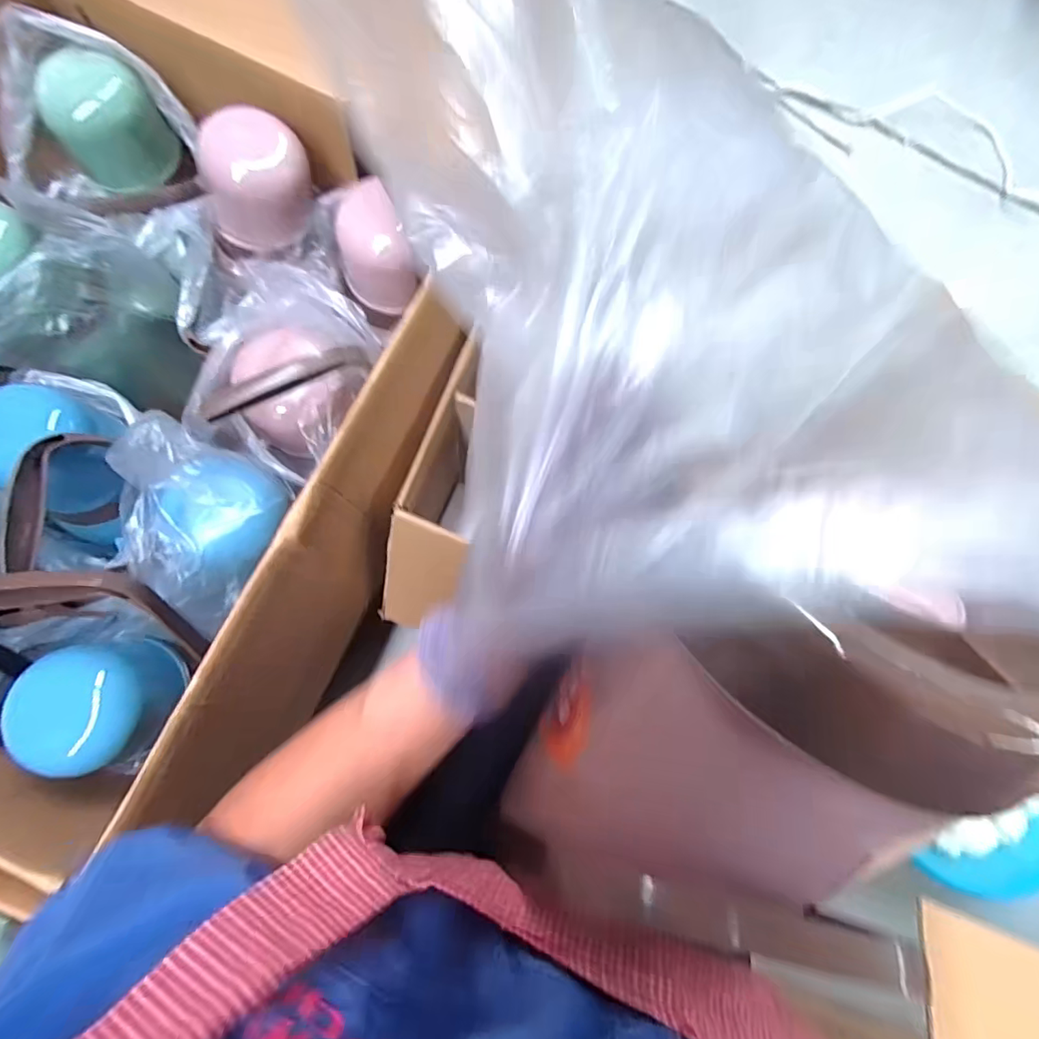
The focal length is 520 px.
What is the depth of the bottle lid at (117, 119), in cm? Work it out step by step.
Opposite edges: (51, 53), (163, 186)
Physical size ≈ 17.7 cm
Apparent size = √((163 - 51)² + (186 - 53)²) = 174 px
Depth = focal length · physical size / apparent size = 520 · 17.7 / 174 = 52.9 cm
